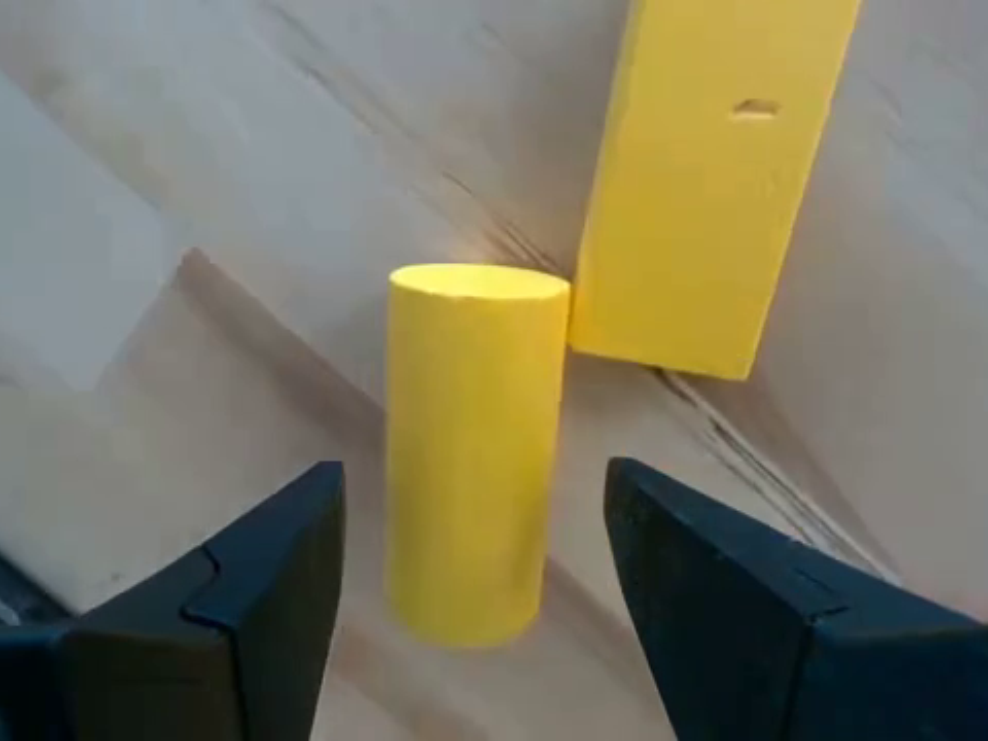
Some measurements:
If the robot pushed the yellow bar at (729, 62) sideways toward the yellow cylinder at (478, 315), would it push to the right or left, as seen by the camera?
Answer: left
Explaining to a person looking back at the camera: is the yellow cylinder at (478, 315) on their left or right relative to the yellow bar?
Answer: right
